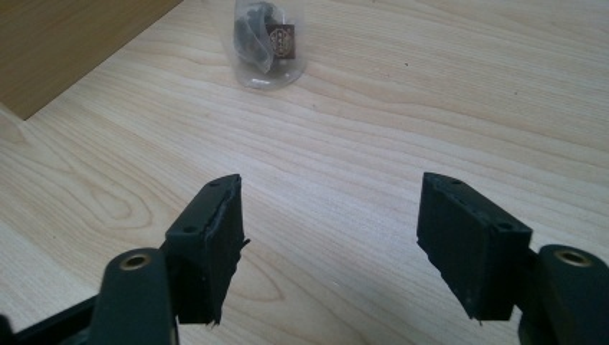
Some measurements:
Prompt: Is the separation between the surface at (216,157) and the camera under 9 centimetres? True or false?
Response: false

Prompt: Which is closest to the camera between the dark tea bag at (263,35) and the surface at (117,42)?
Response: the dark tea bag at (263,35)

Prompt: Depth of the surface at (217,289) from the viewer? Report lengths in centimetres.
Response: 7.2 centimetres

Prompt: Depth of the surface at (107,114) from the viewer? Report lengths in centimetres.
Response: 20.3 centimetres

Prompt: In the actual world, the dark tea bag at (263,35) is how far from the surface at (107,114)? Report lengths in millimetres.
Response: 117 millimetres

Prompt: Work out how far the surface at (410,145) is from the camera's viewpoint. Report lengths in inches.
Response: 6.5 inches

